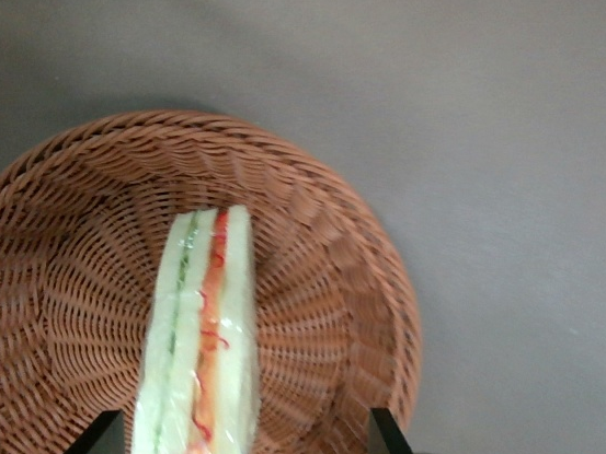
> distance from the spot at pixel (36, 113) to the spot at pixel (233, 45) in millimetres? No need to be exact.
Roughly 139 mm
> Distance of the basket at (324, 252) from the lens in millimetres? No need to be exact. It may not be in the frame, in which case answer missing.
Roughly 287 mm
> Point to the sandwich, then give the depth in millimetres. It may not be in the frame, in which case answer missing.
(198, 350), 207 mm
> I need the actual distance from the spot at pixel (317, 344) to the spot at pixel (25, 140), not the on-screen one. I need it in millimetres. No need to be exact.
Roughly 241 mm
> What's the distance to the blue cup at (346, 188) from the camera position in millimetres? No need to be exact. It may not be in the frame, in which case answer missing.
missing
